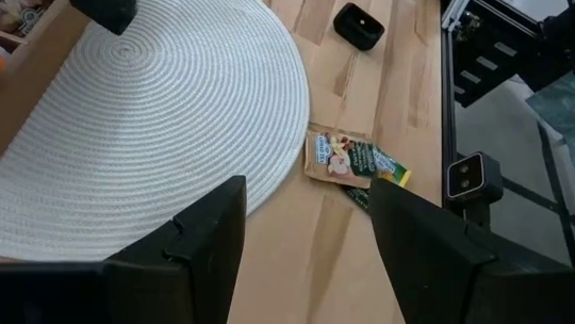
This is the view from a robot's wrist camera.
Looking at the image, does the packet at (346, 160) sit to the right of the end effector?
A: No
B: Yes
B
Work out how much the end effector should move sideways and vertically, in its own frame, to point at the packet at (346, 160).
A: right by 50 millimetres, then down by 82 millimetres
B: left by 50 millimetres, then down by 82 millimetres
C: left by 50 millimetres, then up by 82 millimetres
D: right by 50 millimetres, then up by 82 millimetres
A
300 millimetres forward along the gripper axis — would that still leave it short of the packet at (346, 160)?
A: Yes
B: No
B
